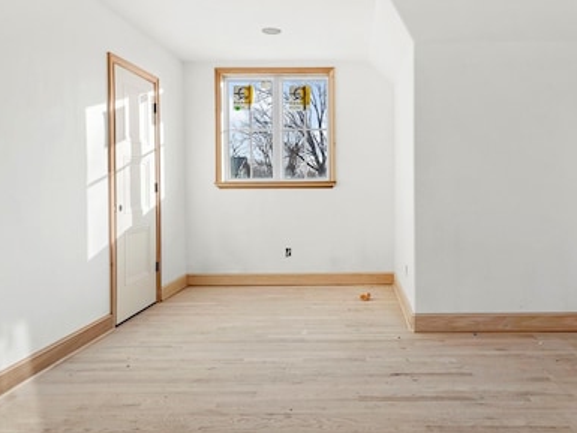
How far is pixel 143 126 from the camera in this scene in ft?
14.2

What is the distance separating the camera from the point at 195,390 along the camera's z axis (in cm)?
260

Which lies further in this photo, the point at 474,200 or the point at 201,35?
the point at 201,35

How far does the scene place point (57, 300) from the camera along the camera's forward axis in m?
3.15

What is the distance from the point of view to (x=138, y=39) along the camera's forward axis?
13.7 feet

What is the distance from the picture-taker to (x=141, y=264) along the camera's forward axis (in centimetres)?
432

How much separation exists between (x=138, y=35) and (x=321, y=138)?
6.57 ft

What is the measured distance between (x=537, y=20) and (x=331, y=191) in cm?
263

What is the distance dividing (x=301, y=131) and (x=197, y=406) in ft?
11.1

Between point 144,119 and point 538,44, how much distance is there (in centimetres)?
324

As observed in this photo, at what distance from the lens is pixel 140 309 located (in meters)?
4.30

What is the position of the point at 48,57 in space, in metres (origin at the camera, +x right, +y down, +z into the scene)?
(-1.39, -0.94, 3.01)

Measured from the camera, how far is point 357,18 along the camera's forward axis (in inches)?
144

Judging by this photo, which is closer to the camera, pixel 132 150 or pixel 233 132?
pixel 132 150

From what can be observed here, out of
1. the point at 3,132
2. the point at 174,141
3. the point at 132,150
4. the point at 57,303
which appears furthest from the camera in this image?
the point at 174,141

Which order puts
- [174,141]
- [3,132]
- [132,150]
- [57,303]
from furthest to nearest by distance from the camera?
[174,141] > [132,150] > [57,303] > [3,132]

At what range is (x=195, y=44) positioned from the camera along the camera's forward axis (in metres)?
4.53

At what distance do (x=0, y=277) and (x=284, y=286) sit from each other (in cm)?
287

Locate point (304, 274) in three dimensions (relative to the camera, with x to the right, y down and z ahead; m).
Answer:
(0.19, 0.61, 5.17)

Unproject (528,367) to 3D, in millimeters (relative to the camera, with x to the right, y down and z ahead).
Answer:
(1369, 863, 2625)

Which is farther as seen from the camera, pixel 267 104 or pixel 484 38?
pixel 267 104

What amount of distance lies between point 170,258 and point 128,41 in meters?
2.03

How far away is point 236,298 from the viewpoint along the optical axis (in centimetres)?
468
